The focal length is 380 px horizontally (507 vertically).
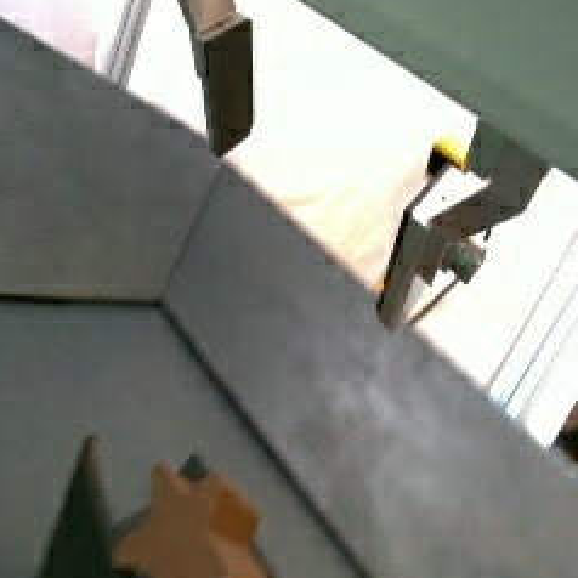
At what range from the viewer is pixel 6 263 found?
340mm

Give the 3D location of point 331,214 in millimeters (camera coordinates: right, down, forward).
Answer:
(67, -88, 606)

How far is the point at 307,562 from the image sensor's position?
1.067 feet

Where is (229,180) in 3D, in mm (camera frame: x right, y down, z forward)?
(-94, -128, 598)

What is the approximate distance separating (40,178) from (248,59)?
0.326 meters

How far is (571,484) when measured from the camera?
0.379 m

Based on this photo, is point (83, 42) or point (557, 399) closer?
point (557, 399)

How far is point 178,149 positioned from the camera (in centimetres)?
53.9

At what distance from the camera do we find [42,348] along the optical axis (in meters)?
0.329

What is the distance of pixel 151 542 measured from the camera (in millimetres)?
166

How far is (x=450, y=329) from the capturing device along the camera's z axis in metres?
0.533

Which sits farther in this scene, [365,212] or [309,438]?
[365,212]

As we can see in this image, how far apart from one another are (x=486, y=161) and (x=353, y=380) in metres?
0.358

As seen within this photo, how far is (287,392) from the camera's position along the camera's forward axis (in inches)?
16.73

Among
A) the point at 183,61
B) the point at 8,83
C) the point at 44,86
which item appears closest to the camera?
the point at 8,83

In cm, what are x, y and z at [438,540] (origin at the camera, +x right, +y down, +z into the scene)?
(13.8, 17.5, 35.4)

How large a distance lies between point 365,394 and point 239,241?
0.235m

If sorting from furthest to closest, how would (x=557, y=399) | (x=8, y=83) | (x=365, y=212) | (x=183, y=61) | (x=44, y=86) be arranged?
(x=183, y=61), (x=365, y=212), (x=557, y=399), (x=44, y=86), (x=8, y=83)

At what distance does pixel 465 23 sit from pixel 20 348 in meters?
0.367

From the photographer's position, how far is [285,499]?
36.8 centimetres

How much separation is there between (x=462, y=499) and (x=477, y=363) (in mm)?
181

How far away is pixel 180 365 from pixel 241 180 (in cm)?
26.1

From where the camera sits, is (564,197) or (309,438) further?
(564,197)
